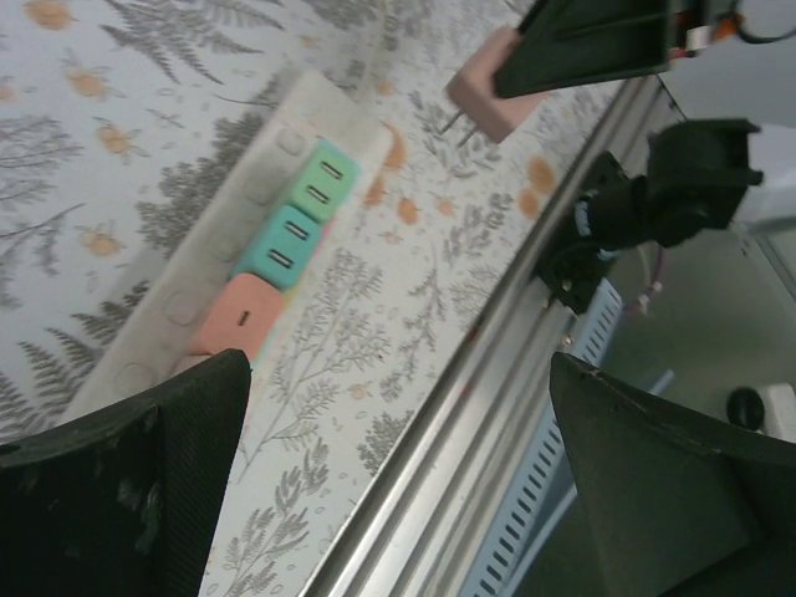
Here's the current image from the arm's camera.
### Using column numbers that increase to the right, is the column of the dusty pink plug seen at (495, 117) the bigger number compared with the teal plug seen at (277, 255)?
yes

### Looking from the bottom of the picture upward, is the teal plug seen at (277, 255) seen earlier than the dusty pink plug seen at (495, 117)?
yes

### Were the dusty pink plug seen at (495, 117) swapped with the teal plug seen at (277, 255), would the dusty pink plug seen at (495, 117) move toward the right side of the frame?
no

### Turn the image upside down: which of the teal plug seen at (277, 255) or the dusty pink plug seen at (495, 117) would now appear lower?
the dusty pink plug

